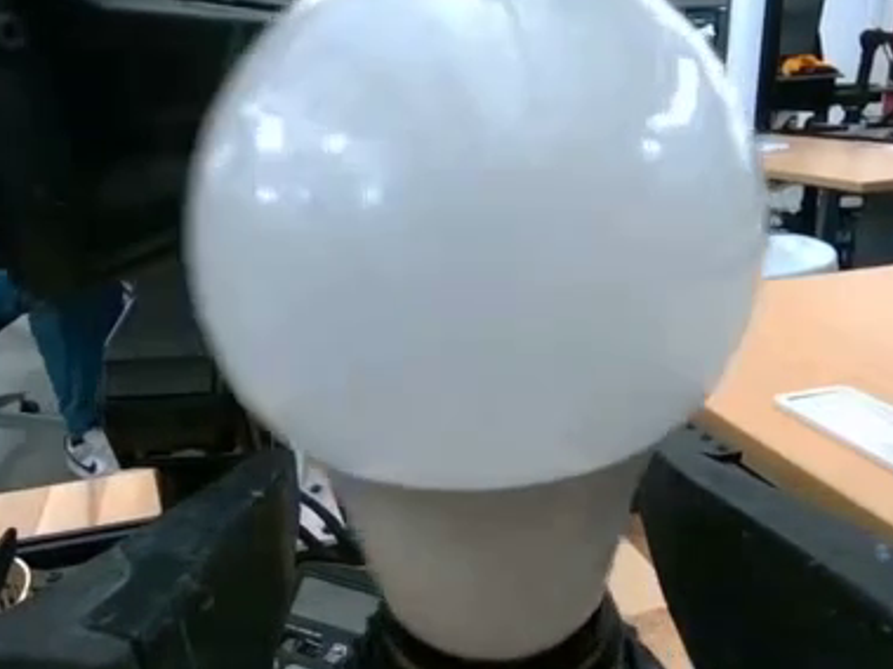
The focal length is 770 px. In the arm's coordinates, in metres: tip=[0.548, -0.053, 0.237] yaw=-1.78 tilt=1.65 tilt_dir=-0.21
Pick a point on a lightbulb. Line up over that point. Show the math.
Lightbulb: pixel (472, 222)
Where the gripper would land: below the image
Gap right in the image ≈ 0.000 m
Gap up in the image ≈ -0.023 m (as if seen from straight overhead; perspective puts the point's pixel above the landing spot)
Image right, in the arm's axes = (cos(yaw), sin(yaw)) = (cos(-1.78), sin(-1.78)) = (-0.208, -0.978)
Image up, in the arm's axes = (-sin(yaw), cos(yaw)) = (0.978, -0.208)
Move = gap right × image right + gap up × image up = 0.000 × (-0.208, -0.978) + (-0.023) × (0.978, -0.208) = (-0.022, 0.005) m
Target = tip + move = (0.548, -0.053) + (-0.022, 0.005) = (0.526, -0.048) m
Distance to move = √((-0.022)² + 0.005²) = 0.023 m
Lined up before the move (within 0.02 m)? 0.023 ≥ 0.02, so no
